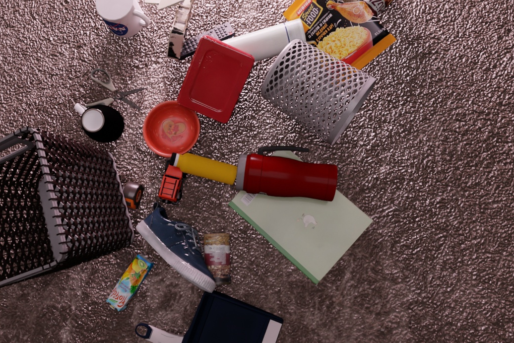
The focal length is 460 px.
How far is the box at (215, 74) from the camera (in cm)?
97.5
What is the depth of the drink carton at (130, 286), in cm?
98.9
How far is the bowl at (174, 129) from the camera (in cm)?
102.9
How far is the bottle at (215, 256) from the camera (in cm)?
96.2
